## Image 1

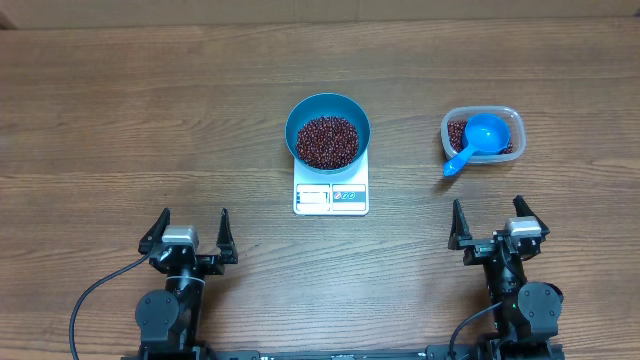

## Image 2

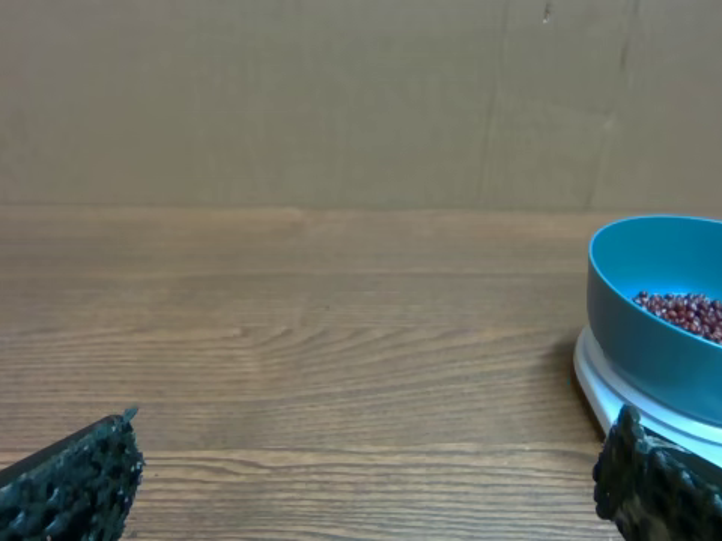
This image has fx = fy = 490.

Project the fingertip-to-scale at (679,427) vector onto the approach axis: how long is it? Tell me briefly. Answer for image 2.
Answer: I'd say 13.7 cm.
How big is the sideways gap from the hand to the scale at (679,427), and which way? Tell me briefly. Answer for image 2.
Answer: 16.9 cm right to line up with the scale at (679,427).
